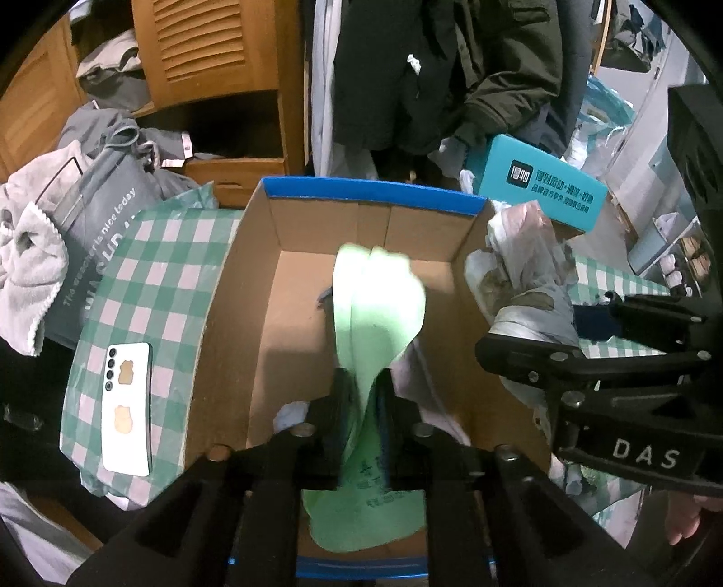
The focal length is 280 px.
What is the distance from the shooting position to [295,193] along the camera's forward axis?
0.250 meters

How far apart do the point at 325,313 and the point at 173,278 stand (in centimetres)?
21.3

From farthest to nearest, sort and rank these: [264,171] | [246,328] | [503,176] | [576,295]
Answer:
1. [264,171]
2. [503,176]
3. [576,295]
4. [246,328]

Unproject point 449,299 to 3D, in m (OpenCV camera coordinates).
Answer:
(0.105, -0.006, 0.312)

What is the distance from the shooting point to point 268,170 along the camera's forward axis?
672mm

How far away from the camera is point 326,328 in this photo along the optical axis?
287mm

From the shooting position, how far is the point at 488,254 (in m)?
0.137

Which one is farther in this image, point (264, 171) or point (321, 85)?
point (264, 171)

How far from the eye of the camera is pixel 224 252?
326mm

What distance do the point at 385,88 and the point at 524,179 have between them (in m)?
0.317

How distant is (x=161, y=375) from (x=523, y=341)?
339mm

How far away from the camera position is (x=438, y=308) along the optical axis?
306 millimetres

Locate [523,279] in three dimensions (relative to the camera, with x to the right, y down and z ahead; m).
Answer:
(0.085, -0.013, 0.126)

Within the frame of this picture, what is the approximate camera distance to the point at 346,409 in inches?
3.72

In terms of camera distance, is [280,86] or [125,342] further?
[280,86]

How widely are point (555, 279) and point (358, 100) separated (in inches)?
18.61

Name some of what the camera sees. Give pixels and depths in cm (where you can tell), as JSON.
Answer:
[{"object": "wooden cabinet", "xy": [204, 54]}, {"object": "open cardboard box", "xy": [235, 289], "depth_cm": 20.7}, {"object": "teal box", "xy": [542, 190], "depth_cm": 44.4}, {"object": "white phone", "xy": [127, 407]}, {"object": "light green plastic bag", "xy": [377, 312], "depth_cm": 13.1}]

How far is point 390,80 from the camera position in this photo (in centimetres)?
37.5
